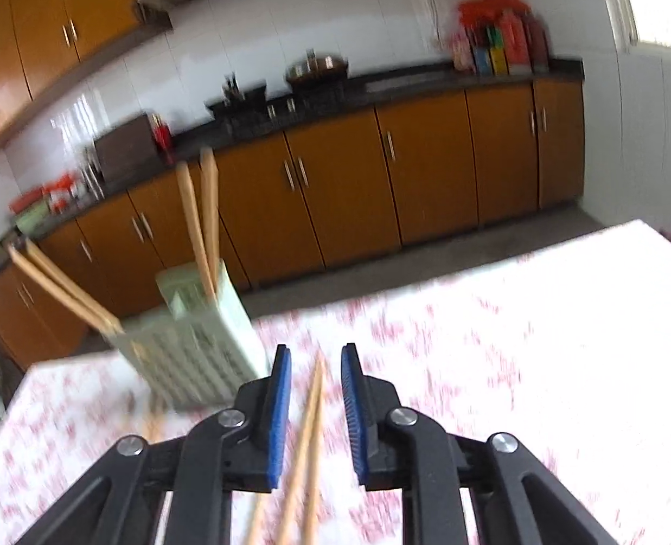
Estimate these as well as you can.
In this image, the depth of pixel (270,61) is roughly 150 cm.
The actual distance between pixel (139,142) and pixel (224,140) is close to 76 cm.
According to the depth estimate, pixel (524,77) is 116 cm from the camera.
